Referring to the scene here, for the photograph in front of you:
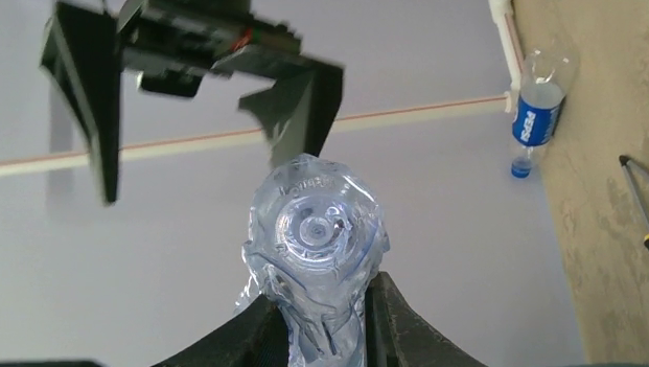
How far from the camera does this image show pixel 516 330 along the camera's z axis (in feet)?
2.16

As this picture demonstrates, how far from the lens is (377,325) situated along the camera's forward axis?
3.81 inches

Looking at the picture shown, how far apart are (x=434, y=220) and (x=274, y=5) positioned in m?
0.50

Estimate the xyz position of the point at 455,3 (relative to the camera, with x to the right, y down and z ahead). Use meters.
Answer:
(0.244, -0.334, 0.832)

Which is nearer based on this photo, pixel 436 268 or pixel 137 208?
pixel 436 268

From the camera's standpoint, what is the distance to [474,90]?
2.560ft

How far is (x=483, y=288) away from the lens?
684 mm

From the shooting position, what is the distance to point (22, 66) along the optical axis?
895 millimetres

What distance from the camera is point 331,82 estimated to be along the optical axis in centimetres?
24.9

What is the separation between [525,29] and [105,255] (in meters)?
0.77

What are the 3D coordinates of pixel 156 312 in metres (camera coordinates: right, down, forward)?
(-0.270, 0.208, 0.735)

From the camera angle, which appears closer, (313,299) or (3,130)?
(313,299)

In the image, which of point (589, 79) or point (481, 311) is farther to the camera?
point (481, 311)

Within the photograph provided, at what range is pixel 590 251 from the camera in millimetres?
568

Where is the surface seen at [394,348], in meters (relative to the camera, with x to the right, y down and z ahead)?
(0.013, 0.031, 0.082)

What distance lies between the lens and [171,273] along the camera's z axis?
0.75m

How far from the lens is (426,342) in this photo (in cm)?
8.6

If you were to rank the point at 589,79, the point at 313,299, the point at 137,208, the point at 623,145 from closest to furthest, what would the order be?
the point at 313,299 < the point at 623,145 < the point at 589,79 < the point at 137,208

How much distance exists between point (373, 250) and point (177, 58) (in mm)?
171

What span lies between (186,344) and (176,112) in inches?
15.74

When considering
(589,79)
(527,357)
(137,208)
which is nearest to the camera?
(589,79)

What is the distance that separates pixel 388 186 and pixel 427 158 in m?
0.08

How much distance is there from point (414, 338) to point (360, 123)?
1.991 feet
